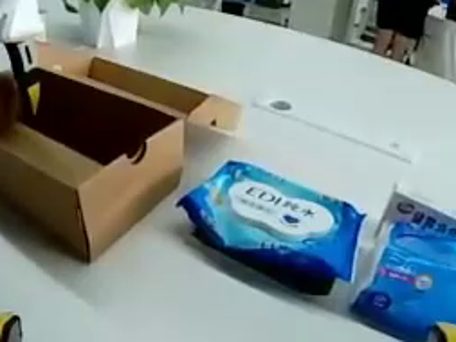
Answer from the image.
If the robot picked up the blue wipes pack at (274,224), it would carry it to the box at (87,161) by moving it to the left in the frame.
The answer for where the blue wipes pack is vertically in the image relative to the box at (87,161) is down.
